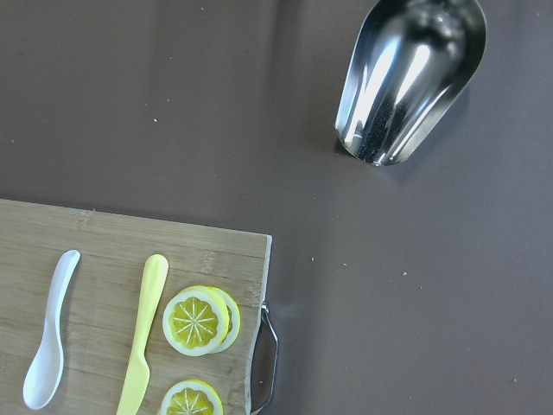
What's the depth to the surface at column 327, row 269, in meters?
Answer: 0.358 meters or so.
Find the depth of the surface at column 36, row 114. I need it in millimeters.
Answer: Somewhere near 422 millimeters.
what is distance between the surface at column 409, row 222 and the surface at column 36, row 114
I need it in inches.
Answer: Around 15.5 inches, point to point.
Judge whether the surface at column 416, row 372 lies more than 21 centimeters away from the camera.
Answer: yes
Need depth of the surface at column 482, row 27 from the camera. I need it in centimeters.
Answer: Maybe 29.9 centimeters.
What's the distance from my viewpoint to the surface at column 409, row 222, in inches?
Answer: Its depth is about 13.6 inches.
